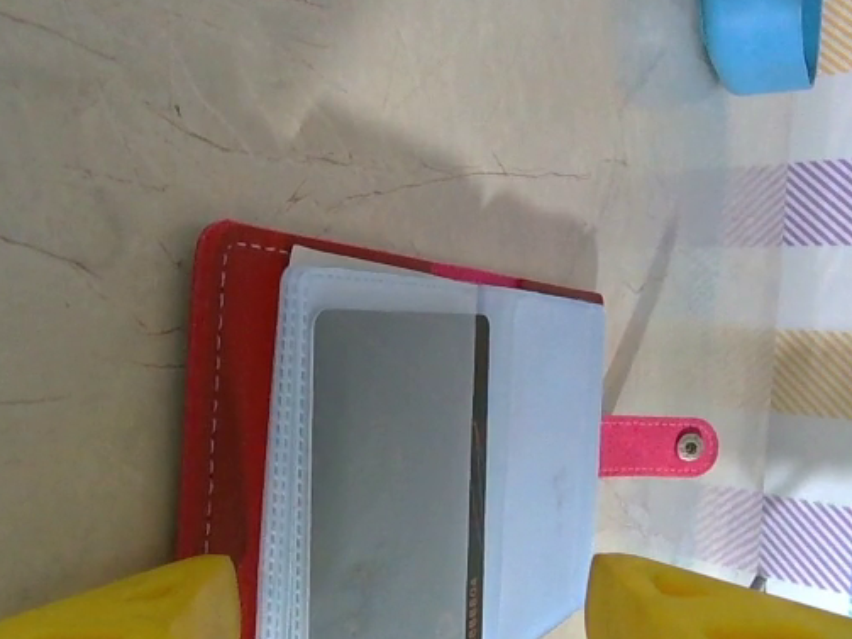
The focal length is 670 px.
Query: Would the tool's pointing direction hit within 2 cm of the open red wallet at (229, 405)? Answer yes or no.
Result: No
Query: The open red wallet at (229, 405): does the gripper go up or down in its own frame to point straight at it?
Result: In the end effector's frame, the vertical direction toward the open red wallet at (229, 405) is up.
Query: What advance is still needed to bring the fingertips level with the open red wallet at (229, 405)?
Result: In the gripper's forward direction, the gap from the tips to the open red wallet at (229, 405) measures 1.1 cm.
